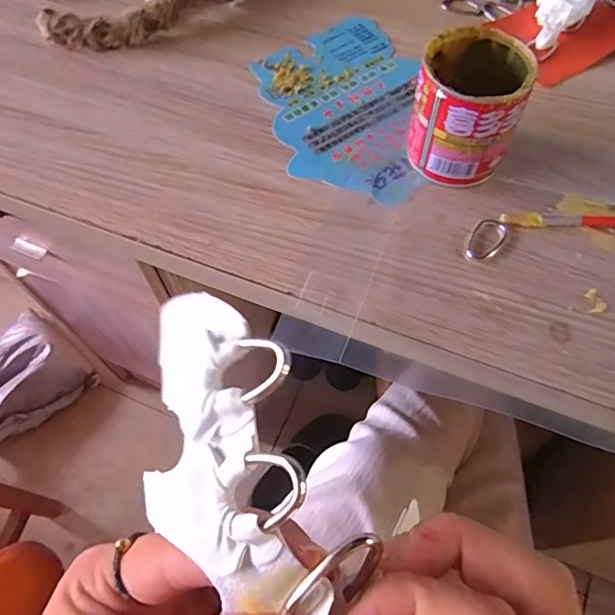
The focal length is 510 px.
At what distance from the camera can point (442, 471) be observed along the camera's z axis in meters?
0.49

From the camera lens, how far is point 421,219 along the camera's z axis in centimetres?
32.2

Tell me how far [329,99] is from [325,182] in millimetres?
80

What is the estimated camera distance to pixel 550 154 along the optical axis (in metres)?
0.34

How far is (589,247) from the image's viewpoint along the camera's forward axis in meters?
0.31

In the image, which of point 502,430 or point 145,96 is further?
point 502,430

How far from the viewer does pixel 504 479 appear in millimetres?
555

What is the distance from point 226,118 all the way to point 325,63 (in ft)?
0.31

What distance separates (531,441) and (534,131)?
1.974 feet

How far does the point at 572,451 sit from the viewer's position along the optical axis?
0.74m

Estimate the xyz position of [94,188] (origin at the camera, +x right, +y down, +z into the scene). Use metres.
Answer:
(-0.141, -0.078, 0.335)

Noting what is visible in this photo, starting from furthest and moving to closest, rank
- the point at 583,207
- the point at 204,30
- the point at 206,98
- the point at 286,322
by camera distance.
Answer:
the point at 204,30
the point at 206,98
the point at 583,207
the point at 286,322

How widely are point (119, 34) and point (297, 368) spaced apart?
69.6cm

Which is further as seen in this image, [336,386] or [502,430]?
[336,386]

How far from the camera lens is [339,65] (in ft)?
1.29

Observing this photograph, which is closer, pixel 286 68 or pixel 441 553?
pixel 441 553

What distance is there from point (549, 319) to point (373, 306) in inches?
3.96

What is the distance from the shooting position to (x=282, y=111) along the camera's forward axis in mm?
370

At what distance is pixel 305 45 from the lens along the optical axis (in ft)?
1.32

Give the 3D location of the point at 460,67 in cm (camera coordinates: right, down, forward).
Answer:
(9.7, -15.2, 32.2)

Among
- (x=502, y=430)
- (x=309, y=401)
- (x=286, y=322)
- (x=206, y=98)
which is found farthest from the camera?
(x=309, y=401)

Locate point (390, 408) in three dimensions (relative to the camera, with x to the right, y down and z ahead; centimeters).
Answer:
(8.5, 10.4, 52.5)

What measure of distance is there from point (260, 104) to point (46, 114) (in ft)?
0.51
